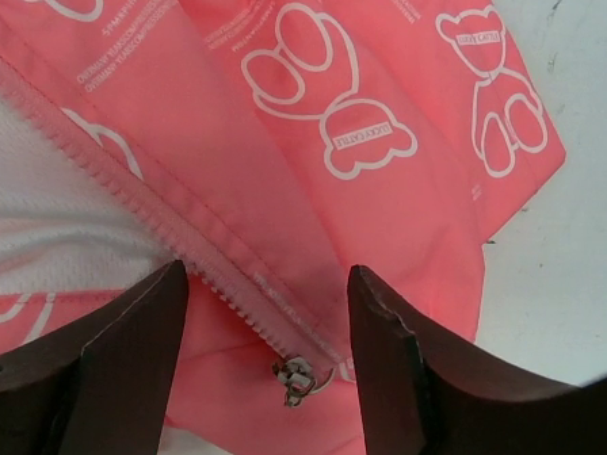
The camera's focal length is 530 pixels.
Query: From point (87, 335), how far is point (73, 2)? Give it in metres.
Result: Around 0.091 m
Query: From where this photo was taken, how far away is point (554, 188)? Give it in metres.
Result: Around 0.246 m
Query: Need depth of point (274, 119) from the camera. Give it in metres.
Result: Around 0.166 m
